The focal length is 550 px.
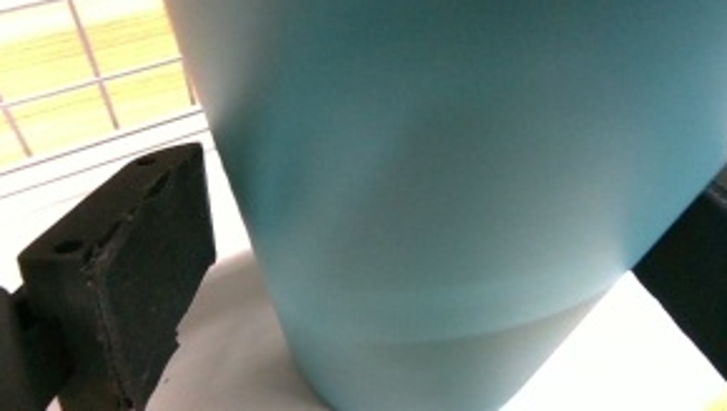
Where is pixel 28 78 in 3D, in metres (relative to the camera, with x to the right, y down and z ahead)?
(-0.133, -0.050, 0.219)

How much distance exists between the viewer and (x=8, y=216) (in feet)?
0.550

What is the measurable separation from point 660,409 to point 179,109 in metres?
0.183

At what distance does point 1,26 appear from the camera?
0.245 metres

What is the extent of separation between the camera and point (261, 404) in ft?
0.421

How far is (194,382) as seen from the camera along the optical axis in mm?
132

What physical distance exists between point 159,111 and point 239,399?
12.1 centimetres

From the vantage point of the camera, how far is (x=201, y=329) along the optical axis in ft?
0.462

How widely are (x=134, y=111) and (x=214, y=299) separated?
9.5cm

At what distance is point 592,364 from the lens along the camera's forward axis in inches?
5.34

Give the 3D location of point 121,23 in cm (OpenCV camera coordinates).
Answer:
(-11.0, -8.3, 25.0)

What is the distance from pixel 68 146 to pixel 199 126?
0.043m

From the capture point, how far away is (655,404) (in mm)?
130

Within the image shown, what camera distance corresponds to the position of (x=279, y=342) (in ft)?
0.455

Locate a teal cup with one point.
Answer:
(482, 141)
